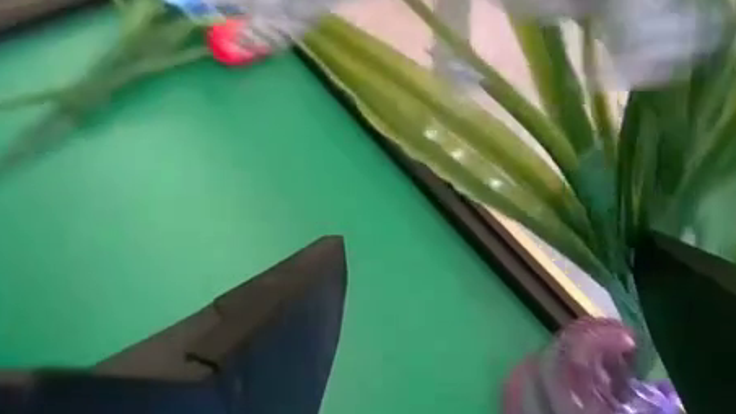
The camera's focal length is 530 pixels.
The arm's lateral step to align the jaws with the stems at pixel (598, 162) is 25 mm right.
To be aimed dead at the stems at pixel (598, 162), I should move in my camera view up.
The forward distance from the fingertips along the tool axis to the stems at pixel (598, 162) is 13 mm.
